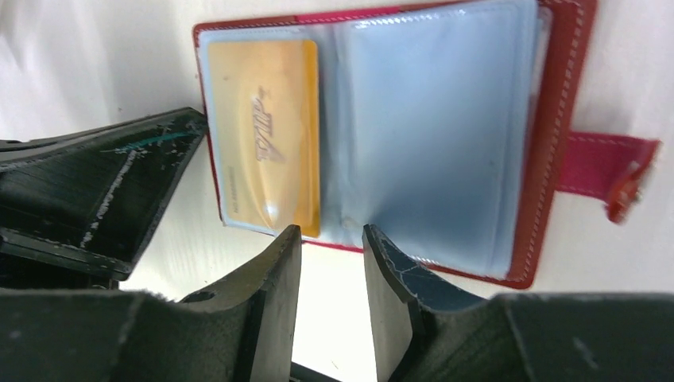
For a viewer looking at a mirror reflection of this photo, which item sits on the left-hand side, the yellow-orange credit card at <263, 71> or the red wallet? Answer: the red wallet
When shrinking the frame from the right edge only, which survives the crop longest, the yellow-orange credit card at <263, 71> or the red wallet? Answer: the yellow-orange credit card
